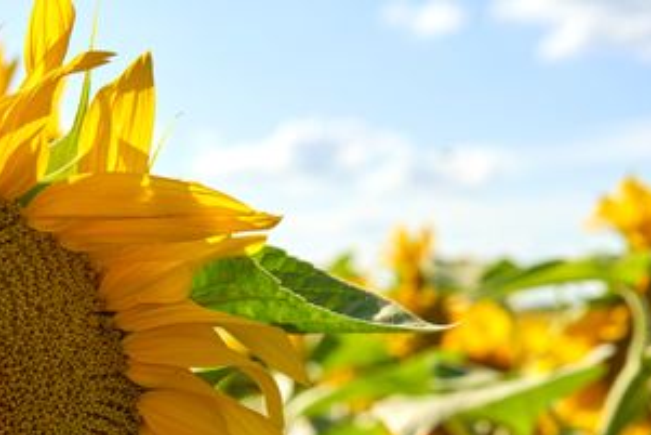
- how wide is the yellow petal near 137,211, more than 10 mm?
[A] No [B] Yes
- [B]
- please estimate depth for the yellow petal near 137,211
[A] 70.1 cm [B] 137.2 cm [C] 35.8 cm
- [A]
